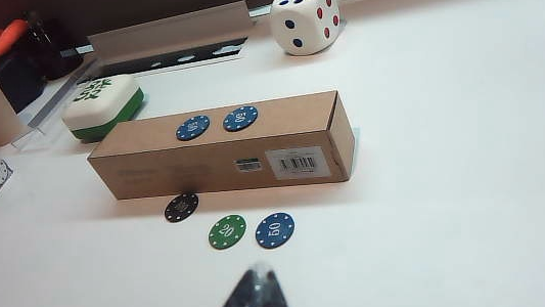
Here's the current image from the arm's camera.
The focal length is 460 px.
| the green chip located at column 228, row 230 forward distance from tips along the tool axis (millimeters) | 257 |
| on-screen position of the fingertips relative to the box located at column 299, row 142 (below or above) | below |
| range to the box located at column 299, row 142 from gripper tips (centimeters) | 35.1 |
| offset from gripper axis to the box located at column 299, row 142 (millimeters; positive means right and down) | [-1, 194] |
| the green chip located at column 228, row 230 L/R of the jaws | left |
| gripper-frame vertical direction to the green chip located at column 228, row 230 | down |
